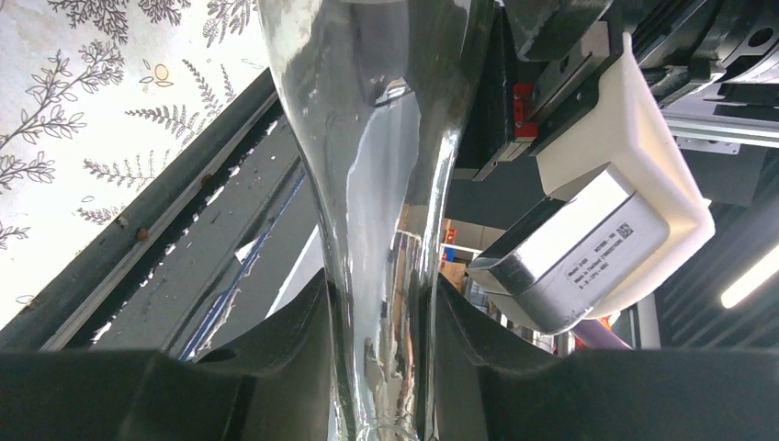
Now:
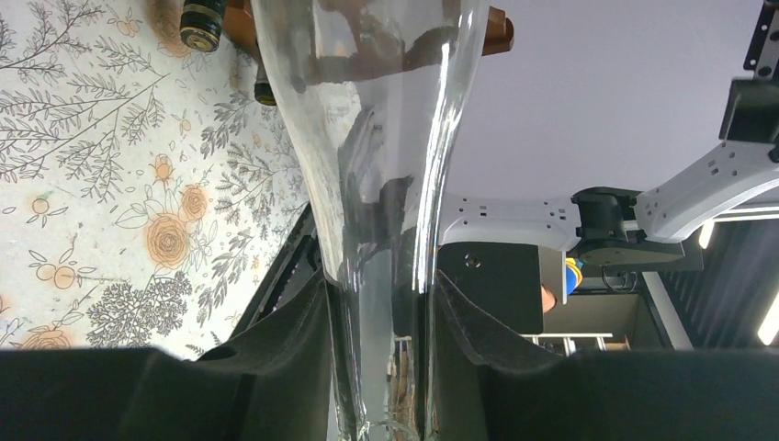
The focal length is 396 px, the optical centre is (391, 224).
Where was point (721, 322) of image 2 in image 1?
[697, 277]
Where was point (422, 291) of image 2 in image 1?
moved
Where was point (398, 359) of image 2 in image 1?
moved
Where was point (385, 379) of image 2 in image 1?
moved
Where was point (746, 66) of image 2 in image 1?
out of view
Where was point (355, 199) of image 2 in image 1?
moved
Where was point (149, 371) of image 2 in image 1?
on the gripper
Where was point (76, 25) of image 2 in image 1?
out of view
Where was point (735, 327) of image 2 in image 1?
[709, 283]
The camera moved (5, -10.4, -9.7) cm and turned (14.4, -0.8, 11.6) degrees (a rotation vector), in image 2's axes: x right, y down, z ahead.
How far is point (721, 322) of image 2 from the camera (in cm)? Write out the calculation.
In image 1: (697, 277)
Lens distortion: small
Without the rotation = (697, 277) rotated by (-14.4, 0.8, -11.6) degrees = (736, 315)
Parallax in x = 736 - 721 = 15 px
Pixels from centre = 736 - 391 = 345 px
Depth = (focal length * move right - pixels from centre * move ahead) / parallax = (396 * 5 - 345 * (-9.7)) / 15 = (1980 - (-3346.5)) / 15 = 5326.5 / 15 = 355.1 cm
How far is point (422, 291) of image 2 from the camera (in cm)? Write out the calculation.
In image 1: it moved, so can't triangulate
Depth by eye ≈ 11.8 cm
